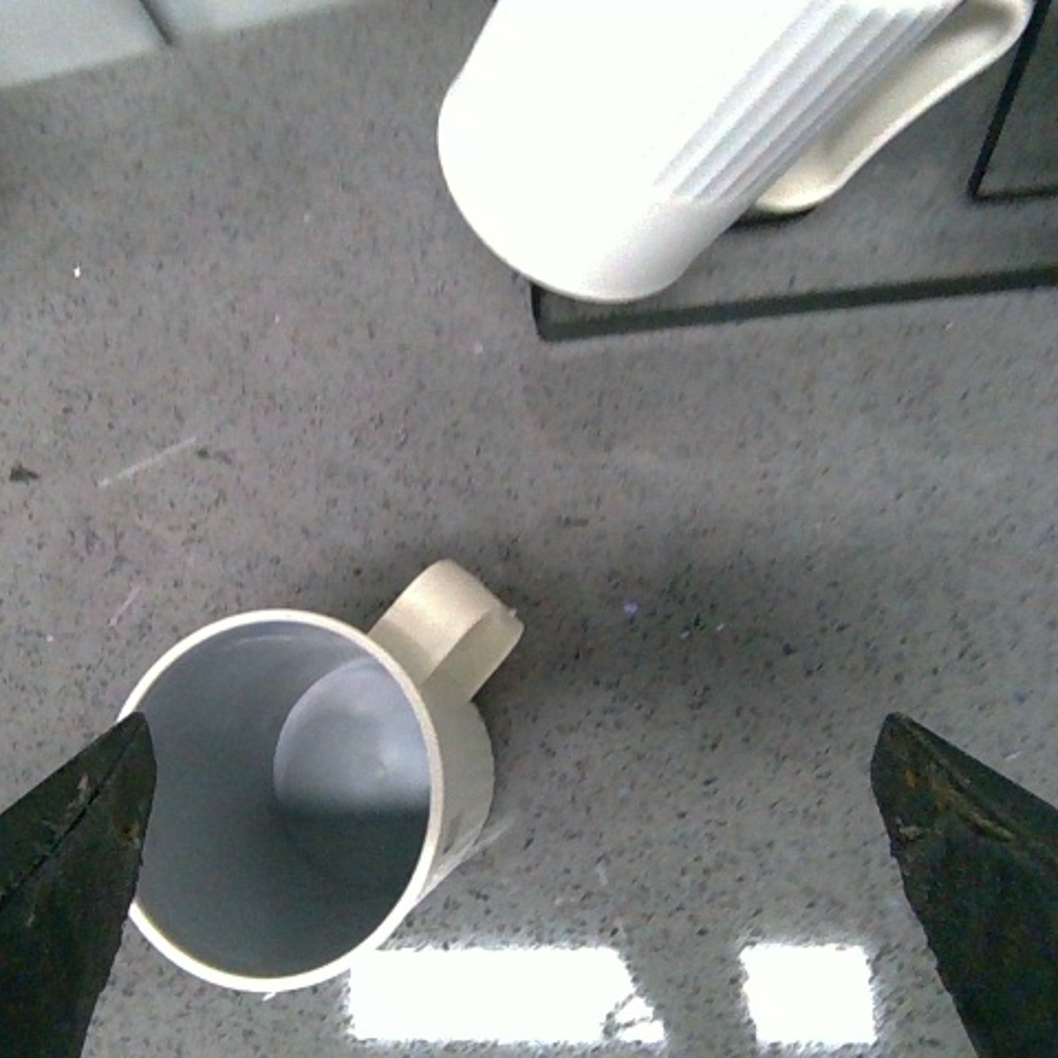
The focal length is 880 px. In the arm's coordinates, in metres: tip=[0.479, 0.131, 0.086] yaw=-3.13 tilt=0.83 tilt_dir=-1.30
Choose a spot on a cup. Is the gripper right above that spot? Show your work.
Cup: at (300, 805)
Where the gripper would land: (599, 767)
Offset right in the image ≈ -0.096 m
Offset up in the image ≈ -0.014 m
Image right, in the arm's axes = (cos(yaw), sin(yaw)) = (cos(-3.13), sin(-3.13)) = (-1.000, -0.012)
Image up, in the arm's axes = (-sin(yaw), cos(yaw)) = (0.012, -1.000)
Move = offset right × image right + offset up × image up = -0.096 × (-1.000, -0.012) + (-0.014) × (0.012, -1.000) = (0.096, 0.015) m
Goal = tip + move = (0.479, 0.131) + (0.096, 0.015) = (0.575, 0.146) m
Length of the move = √(0.096² + 0.015²) = 0.097 m
Lined up (within 0.02 m)? 0.097 ≥ 0.02, so no
